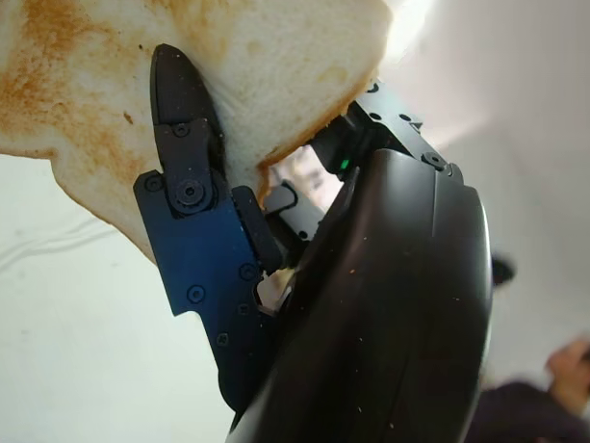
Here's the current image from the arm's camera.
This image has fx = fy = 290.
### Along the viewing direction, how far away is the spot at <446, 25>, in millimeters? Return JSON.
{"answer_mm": 2492}

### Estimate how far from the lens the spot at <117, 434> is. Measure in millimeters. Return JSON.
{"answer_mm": 310}

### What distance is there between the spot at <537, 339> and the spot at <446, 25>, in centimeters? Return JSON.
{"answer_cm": 296.4}

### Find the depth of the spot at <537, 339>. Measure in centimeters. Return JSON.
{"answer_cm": 275.9}

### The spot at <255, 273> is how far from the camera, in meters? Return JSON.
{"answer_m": 0.071}

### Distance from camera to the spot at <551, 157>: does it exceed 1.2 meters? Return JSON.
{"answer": true}

